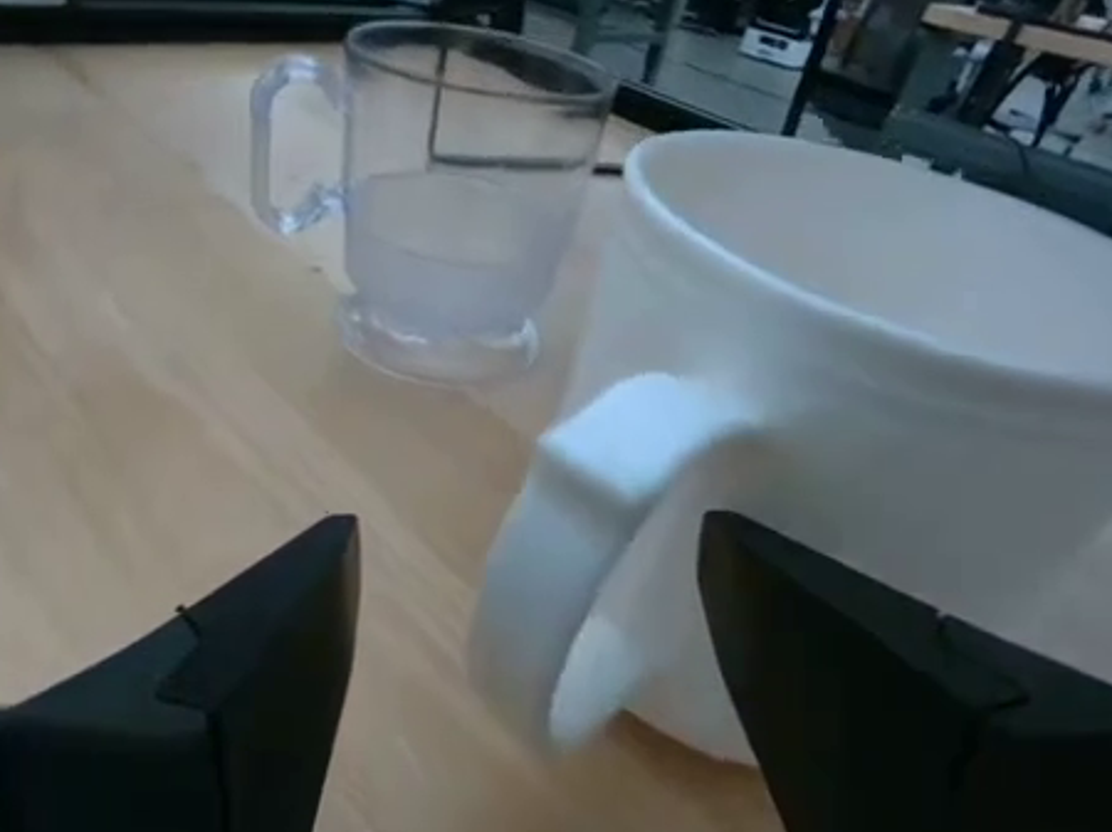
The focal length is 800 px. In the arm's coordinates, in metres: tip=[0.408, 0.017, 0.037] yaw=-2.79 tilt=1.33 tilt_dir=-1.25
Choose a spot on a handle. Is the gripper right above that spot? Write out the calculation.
Handle: at (614, 455)
Going straight down, the gripper lands at: (475, 762)
Error right in the image ≈ 0.004 m
Error up in the image ≈ -0.009 m, ignoring height (the point only appears above the landing spot because of the viewpoint)
Image right, in the arm's axes = (cos(yaw), sin(yaw)) = (cos(-2.79), sin(-2.79)) = (-0.939, -0.344)
Image up, in the arm's axes = (-sin(yaw), cos(yaw)) = (0.344, -0.939)
Move = error right × image right + error up × image up = 0.004 × (-0.939, -0.344) + (-0.009) × (0.344, -0.939) = (-0.007, 0.007) m
Goal = tip + move = (0.408, 0.017) + (-0.007, 0.007) = (0.401, 0.024) m
Distance to move = √((-0.007)² + 0.007²) = 0.010 m
Lined up (within 0.02 m)? 0.010 < 0.02, so yes
